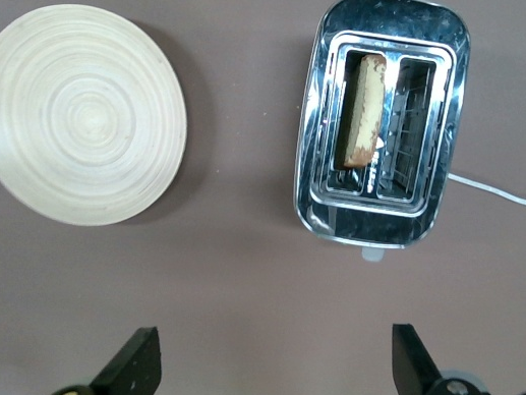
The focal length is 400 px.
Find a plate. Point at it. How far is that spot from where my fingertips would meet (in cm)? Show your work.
Where the fingertips would meet: at (276, 332), depth ~ 16.4 cm
Plate: at (81, 118), depth ~ 56.9 cm
Ahead = object depth - fingertip depth = 56.9 - 16.4 = 40.5 cm
Right of the fingertips ~ -31.0 cm
Down from the fingertips ~ -16.2 cm
Distance = sqrt(ahead**2 + right**2 + down**2) = sqrt(40.5**2 + (-31.0)**2 + (-16.2)**2) = 53.5 cm
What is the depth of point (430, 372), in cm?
11.5
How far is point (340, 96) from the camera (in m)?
0.387
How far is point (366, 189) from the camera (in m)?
0.399
